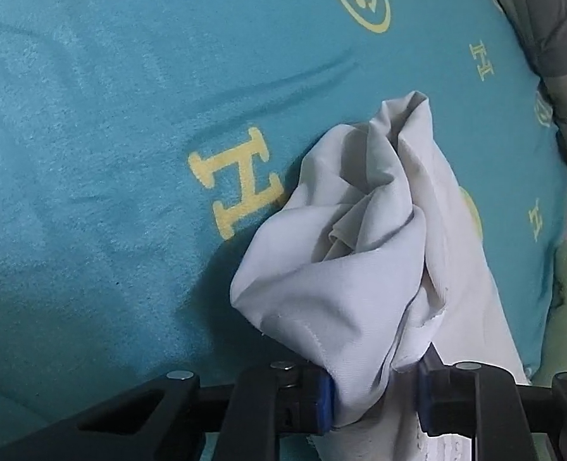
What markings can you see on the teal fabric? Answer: It has yellow markings, including some shaped like a letter H or I with short bars at the ends.
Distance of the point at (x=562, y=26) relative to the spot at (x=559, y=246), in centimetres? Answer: 32.2 centimetres
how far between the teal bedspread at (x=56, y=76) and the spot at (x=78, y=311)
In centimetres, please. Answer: 9.0 centimetres
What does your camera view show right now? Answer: My dark gripper is holding a bunched-up piece of white or pale grey cloth above a teal fabric surface with yellow markings.
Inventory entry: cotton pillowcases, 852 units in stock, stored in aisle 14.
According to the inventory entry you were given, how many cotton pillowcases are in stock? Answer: 852 units
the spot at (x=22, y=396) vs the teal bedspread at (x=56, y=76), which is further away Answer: the teal bedspread at (x=56, y=76)
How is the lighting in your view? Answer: The light is fairly soft and dim, with gentle shadows around the folds of the cloth.
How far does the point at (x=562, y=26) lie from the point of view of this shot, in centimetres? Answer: 53.9 centimetres
